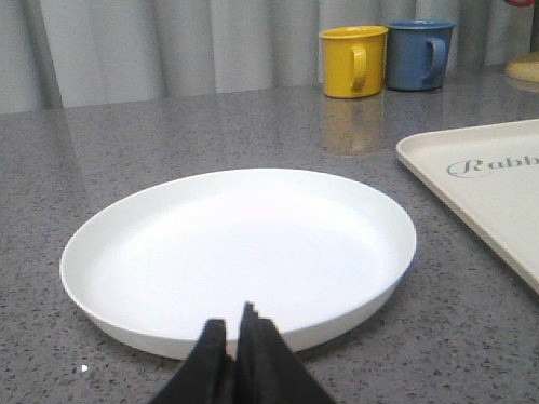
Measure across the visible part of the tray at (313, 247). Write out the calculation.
True span ≈ 16.9 cm
Edge pixels: (60, 275), (414, 248)
Apparent span = √((414 − 60)² + (275 − 248)²) = 355 px
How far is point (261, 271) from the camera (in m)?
0.282
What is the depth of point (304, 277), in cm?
27.2
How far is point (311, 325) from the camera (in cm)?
20.6
